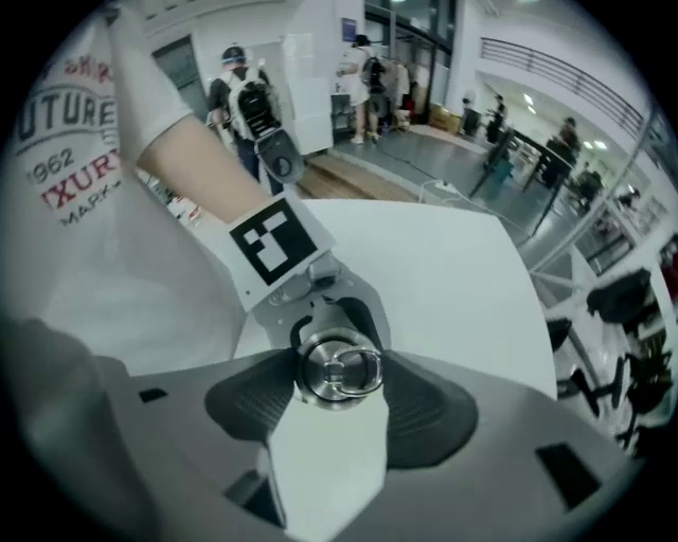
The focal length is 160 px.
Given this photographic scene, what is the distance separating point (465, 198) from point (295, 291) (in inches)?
69.32

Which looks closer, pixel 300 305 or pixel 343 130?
pixel 300 305

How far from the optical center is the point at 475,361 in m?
0.19

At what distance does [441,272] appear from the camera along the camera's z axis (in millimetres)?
278

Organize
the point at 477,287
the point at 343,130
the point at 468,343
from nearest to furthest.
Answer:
the point at 468,343 → the point at 477,287 → the point at 343,130

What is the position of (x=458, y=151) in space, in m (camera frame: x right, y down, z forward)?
(1.974, -2.024, 1.957)

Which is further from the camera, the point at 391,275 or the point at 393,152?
the point at 393,152

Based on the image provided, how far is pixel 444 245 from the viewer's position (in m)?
0.31

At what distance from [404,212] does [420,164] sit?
184.8 centimetres

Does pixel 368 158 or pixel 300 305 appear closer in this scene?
pixel 300 305

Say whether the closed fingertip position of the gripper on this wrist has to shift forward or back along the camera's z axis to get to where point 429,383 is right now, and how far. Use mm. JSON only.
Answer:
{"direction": "back", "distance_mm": 47}

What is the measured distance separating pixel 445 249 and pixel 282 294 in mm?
330

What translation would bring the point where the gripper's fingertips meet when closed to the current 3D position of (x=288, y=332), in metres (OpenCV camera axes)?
(-0.044, 0.006, 0.038)

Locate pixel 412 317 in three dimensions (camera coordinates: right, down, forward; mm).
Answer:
(115, 74, 240)

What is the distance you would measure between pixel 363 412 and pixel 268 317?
0.18m

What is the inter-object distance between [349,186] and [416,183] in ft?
2.31

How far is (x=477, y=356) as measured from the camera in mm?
191

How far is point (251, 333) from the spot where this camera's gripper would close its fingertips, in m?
0.20

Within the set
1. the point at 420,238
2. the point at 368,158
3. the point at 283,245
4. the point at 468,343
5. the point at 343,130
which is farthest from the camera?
the point at 343,130

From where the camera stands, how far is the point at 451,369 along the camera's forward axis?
67mm

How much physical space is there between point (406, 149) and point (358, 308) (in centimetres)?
266.2

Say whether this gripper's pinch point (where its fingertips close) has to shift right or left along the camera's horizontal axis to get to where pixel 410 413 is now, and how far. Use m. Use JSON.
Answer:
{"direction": "right", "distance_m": 0.046}

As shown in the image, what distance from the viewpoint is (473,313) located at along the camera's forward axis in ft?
0.75

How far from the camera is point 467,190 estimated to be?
1.28m

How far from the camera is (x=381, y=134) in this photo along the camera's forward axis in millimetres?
2366

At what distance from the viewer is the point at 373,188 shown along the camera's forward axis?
57.84 inches

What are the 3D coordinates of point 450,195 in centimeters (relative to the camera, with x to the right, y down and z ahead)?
(100.7, -70.2, 122.1)
